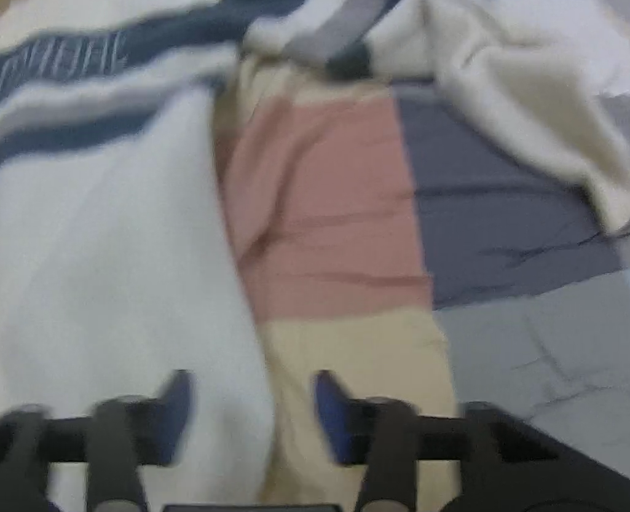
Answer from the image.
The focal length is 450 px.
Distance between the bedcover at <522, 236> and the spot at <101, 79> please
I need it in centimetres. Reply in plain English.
30.9 cm or so.
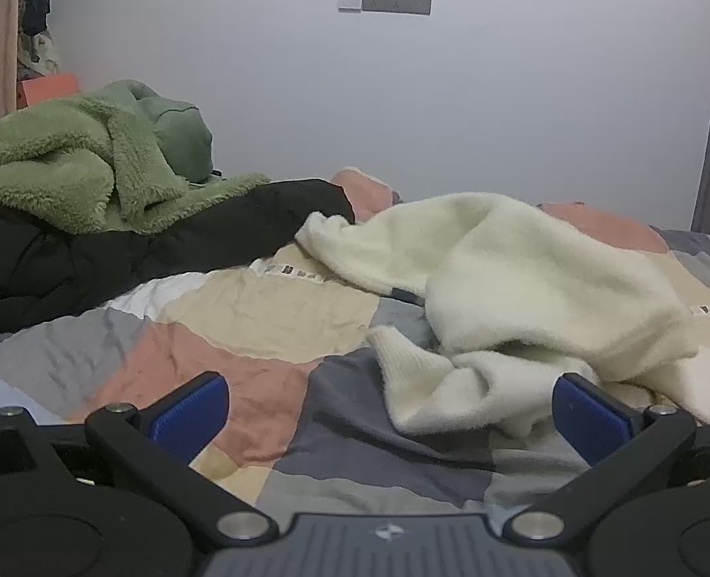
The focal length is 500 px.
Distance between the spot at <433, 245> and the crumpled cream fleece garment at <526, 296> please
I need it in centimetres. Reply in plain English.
19.8 cm or so.
